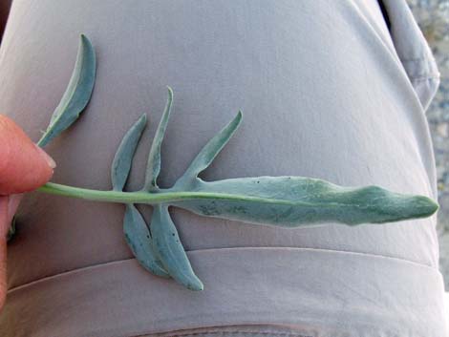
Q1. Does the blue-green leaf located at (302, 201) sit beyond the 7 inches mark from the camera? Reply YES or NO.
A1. YES

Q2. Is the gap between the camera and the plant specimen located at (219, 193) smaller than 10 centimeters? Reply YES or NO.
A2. NO

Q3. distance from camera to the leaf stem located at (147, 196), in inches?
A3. 10.6 inches

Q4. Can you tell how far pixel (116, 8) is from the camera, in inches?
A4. 12.3 inches

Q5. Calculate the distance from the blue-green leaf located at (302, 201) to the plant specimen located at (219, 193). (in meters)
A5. 0.029 meters

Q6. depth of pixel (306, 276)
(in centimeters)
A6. 27.7 centimeters

